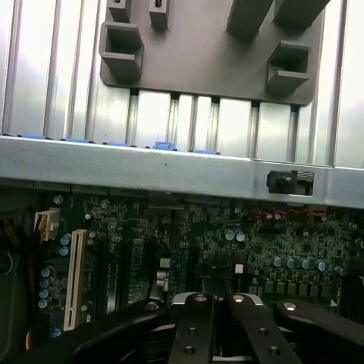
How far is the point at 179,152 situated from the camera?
122 millimetres

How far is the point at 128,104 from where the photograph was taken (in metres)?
0.296

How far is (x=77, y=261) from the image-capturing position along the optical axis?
0.850 ft

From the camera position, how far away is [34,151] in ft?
0.401

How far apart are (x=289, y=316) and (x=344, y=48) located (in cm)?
30.0

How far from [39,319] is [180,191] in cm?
22.5

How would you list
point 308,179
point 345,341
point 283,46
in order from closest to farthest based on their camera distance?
point 345,341, point 308,179, point 283,46

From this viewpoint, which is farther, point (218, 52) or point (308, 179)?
point (218, 52)

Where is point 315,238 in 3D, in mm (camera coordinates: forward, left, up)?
(270, -124, -52)

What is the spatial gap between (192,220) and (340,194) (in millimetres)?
163

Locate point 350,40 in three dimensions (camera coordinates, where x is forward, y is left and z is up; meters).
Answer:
(0.297, -0.172, 0.145)

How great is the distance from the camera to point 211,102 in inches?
11.66

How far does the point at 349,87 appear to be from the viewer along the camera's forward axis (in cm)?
29.5

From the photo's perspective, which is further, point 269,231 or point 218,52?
point 218,52

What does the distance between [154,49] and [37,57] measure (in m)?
0.115

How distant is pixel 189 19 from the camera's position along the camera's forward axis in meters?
0.293

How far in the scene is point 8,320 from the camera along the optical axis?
0.240 m

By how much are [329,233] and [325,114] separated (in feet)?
0.391

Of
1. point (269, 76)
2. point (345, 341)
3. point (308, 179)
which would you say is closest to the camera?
point (345, 341)

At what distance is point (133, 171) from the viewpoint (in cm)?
12.2

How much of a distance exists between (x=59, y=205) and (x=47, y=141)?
16.5 centimetres

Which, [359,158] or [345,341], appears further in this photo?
[359,158]

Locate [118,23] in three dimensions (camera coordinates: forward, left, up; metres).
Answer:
(0.253, 0.054, 0.133)
